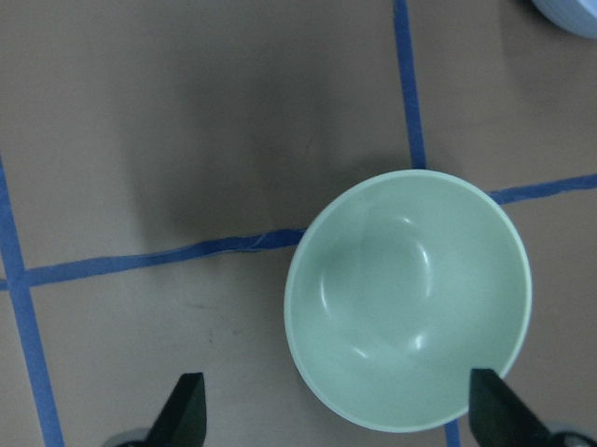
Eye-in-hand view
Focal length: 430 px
Query: need to line up on the green bowl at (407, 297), how much each way
In centimetres, please.
Result: right by 4.9, up by 0.4
Query: Teleop check — nudging the hand 4 cm forward, would it still be short of the green bowl? Reply YES or NO.
Result: YES.
